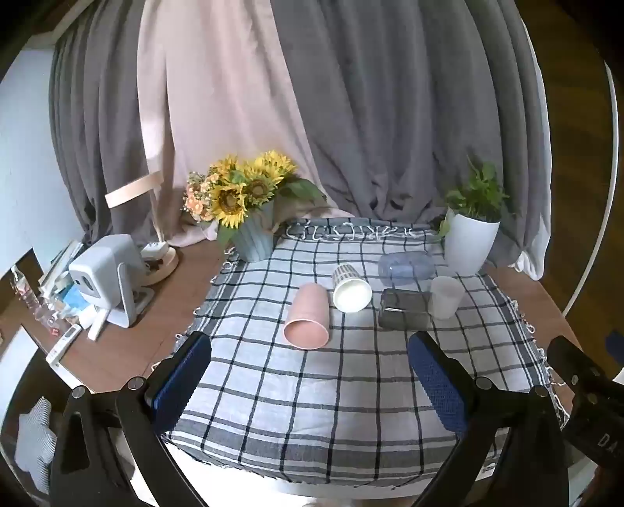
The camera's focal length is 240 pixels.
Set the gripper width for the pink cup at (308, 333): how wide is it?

0.069 metres

